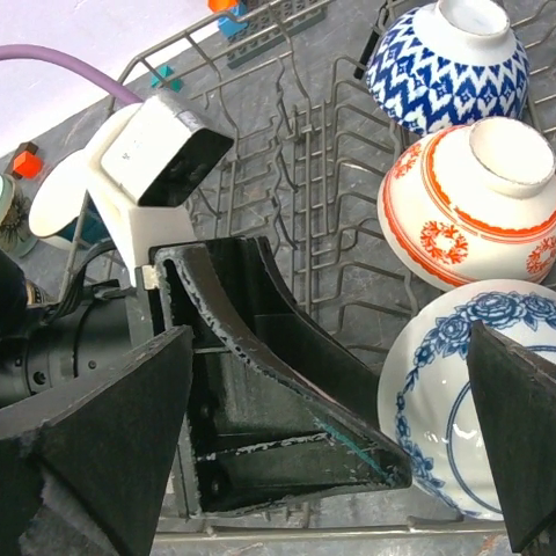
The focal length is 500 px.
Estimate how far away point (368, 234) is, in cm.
38.4
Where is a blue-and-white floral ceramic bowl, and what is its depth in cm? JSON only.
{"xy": [447, 68], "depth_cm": 30.5}
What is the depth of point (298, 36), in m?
0.549
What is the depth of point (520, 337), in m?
0.212
